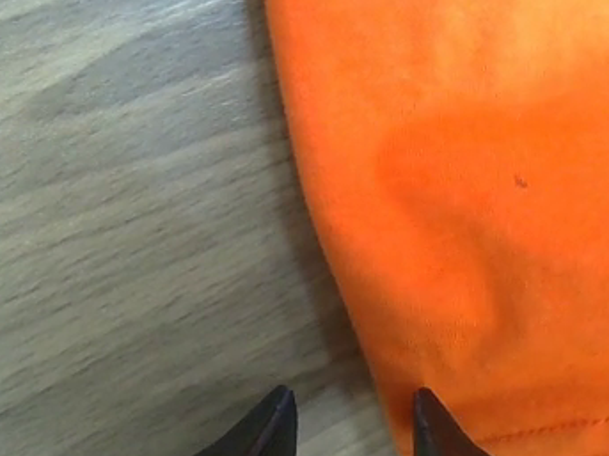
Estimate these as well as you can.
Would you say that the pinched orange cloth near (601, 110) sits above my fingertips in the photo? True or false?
true

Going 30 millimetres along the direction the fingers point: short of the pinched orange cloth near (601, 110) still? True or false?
true

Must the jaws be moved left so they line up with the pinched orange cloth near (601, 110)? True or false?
false

